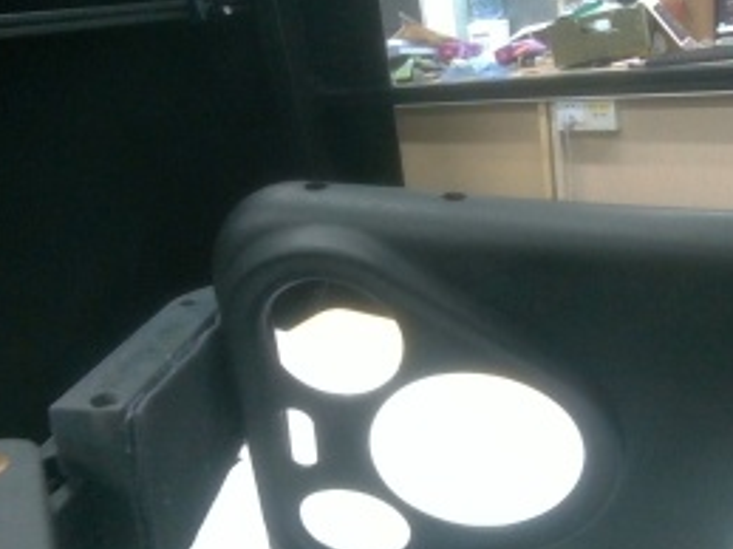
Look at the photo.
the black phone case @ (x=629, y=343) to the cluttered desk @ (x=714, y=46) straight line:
1.74 metres
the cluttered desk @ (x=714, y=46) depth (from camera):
1.47 metres
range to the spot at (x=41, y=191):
1.20 metres
